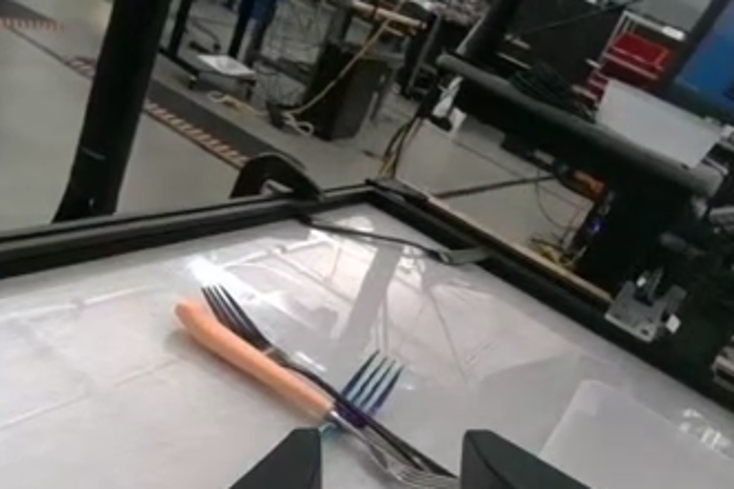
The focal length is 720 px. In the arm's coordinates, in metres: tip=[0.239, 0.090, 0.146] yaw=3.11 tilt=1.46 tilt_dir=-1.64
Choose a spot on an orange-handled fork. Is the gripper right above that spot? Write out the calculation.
Orange-handled fork: at (277, 375)
Spot straight below the gripper: below the image
Gap right in the image ≈ 0.012 m
Gap up in the image ≈ 0.264 m
Image right, in the arm's axes = (cos(yaw), sin(yaw)) = (cos(3.11), sin(3.11)) = (-1.000, 0.032)
Image up, in the arm's axes = (-sin(yaw), cos(yaw)) = (-0.032, -1.000)
Move = gap right × image right + gap up × image up = 0.012 × (-1.000, 0.032) + 0.264 × (-0.032, -1.000) = (-0.020, -0.264) m
Goal = tip + move = (0.239, 0.090) + (-0.020, -0.264) = (0.219, -0.174) m
Distance to move = √((-0.020)² + (-0.264)²) = 0.265 m
Lined up (within 0.02 m)? 0.265 ≥ 0.02, so no
